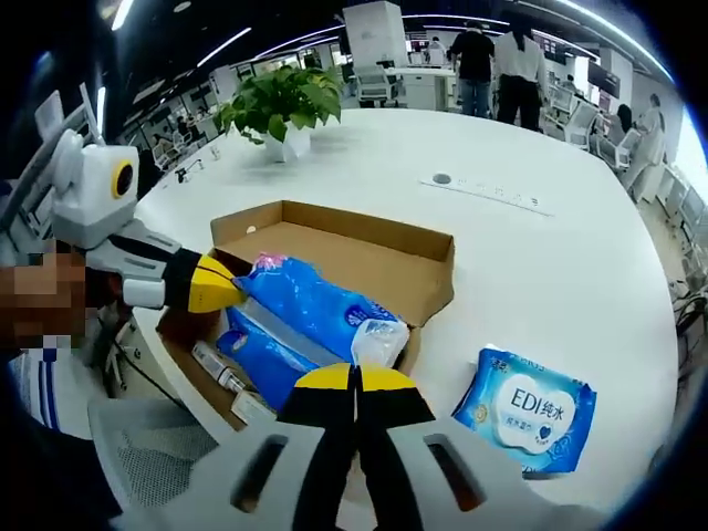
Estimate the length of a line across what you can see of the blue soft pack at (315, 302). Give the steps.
Physical span ≈ 3.6 cm
Opposite edges: (298, 331), (328, 282)
Span in pixels = √((328 − 298)² + (331 − 282)²) = 57 px
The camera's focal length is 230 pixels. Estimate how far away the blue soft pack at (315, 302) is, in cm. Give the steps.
Depth = focal length × physical span ÷ span in pixels = 230 × 3.6 ÷ 57 = 14.5 cm
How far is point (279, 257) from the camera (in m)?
0.161
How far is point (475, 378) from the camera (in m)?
0.189
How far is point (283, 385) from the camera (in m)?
0.118
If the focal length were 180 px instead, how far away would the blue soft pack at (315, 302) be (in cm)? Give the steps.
Depth = focal length × physical span ÷ span in pixels = 180 × 3.6 ÷ 57 = 11.4 cm
